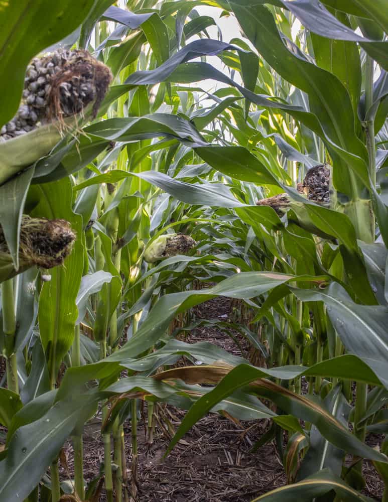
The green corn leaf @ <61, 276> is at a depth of 1054 mm.
